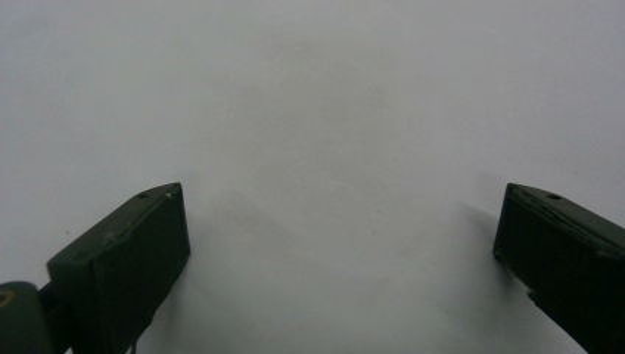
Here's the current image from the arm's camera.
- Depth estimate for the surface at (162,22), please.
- 5.3 in.
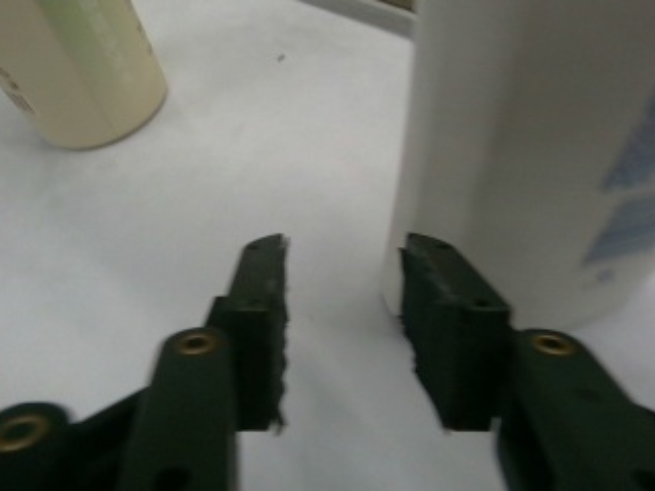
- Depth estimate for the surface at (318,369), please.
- 6.4 in.
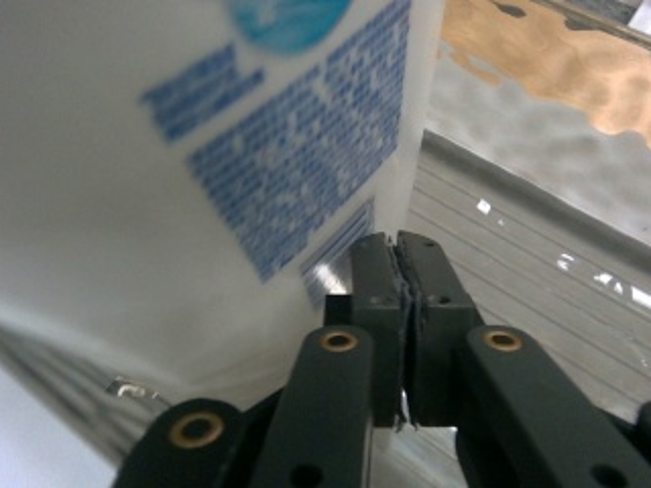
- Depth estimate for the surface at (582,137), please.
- 5.9 in.
